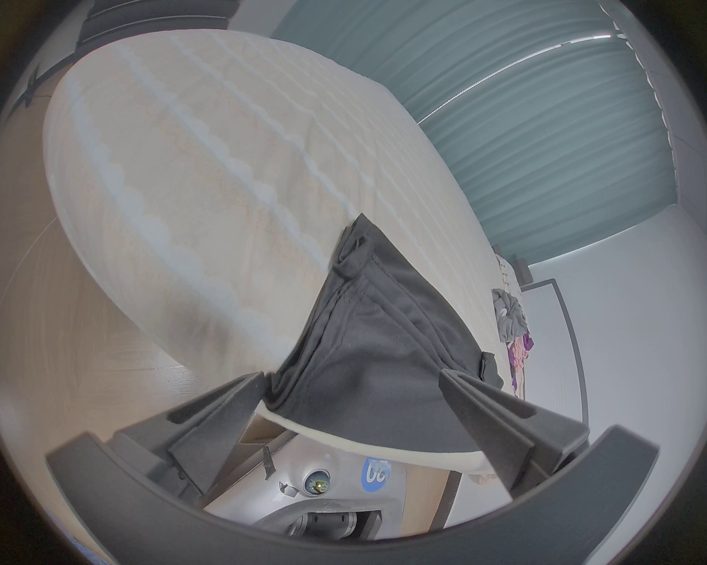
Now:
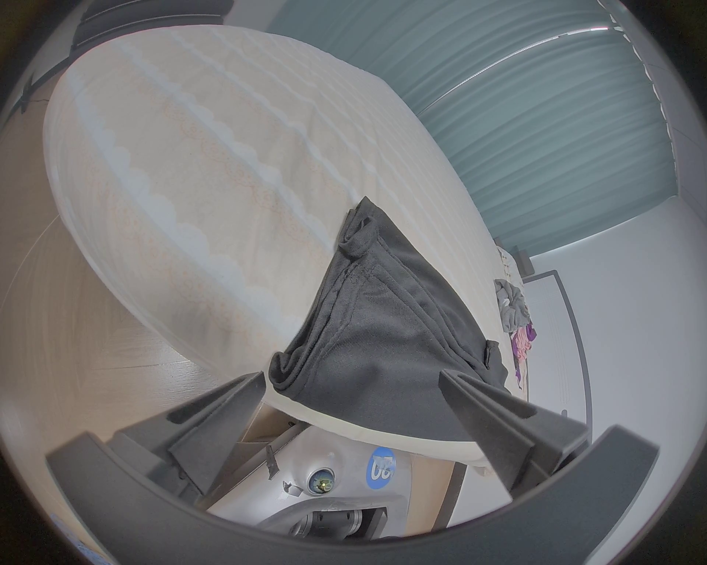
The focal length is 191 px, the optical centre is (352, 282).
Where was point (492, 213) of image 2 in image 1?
[493, 223]
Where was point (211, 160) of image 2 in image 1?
[206, 178]
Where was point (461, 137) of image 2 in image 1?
[462, 145]
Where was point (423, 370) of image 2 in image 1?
[415, 386]
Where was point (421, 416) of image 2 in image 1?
[411, 430]
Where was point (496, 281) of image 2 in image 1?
[494, 291]
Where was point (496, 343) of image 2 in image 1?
[492, 355]
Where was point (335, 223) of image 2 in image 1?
[330, 241]
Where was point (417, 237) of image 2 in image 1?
[414, 251]
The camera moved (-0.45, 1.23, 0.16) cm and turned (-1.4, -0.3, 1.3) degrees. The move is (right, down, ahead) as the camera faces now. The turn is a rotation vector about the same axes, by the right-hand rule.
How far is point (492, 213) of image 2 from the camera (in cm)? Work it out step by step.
Same point in image 1: (493, 223)
Lens distortion: too large to triangulate
Depth ≈ 143.4 cm
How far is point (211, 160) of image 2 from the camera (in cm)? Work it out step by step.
Same point in image 1: (206, 178)
Lens distortion: too large to triangulate
Depth ≈ 9.8 cm
